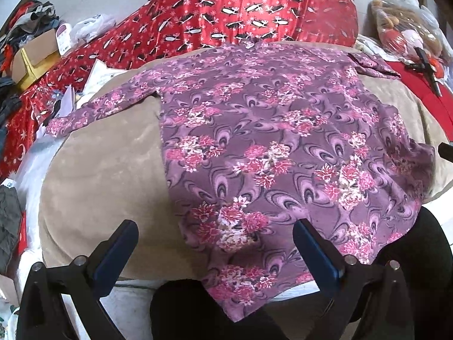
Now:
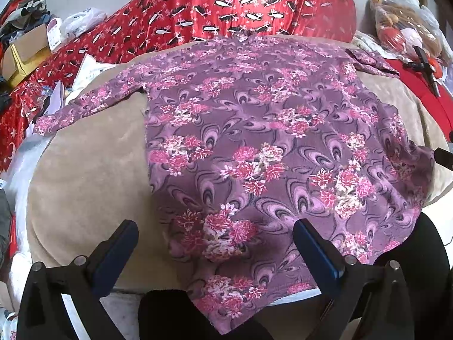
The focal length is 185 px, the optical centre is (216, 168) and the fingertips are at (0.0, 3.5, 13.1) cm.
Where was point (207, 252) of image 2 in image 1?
[221, 242]
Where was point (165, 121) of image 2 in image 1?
[180, 122]
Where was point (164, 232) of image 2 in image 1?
[180, 223]
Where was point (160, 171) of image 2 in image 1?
[176, 168]
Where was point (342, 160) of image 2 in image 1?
[344, 156]
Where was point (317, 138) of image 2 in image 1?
[321, 137]
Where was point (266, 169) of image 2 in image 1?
[274, 165]
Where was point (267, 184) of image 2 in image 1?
[276, 178]
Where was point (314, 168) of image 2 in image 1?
[318, 163]
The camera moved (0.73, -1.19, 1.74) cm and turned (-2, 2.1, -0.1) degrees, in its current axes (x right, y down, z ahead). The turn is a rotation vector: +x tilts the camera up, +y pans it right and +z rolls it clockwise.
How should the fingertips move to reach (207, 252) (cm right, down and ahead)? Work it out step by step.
Same point in image 1: (221, 242)
Lens distortion: too large to triangulate
Depth by eye ≈ 17.0 cm
Right of the camera ≈ -0.9 cm
Down from the camera ≈ 8.4 cm
Offset = (right, down, depth) - fingertips = (-0.9, 8.4, 17.0) - (0.0, 3.5, 13.1) = (-0.9, 4.9, 3.9) cm
Between the fingers? no
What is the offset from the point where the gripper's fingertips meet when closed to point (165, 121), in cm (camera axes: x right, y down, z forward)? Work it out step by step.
Same point in image 1: (180, 122)
Lens distortion: small
Without the rotation = (180, 122) rotated by (2, -2.1, 0.1) degrees = (173, 115)
Parallax in x = 173 - 165 = 8 px, too small to triangulate
Depth by eye ≈ 25.4 cm
Right of the camera ≈ -7.4 cm
Down from the camera ≈ -6.8 cm
Offset = (right, down, depth) - fingertips = (-7.4, -6.8, 25.4) - (0.0, 3.5, 13.1) = (-7.4, -10.3, 12.3) cm
Between the fingers? no
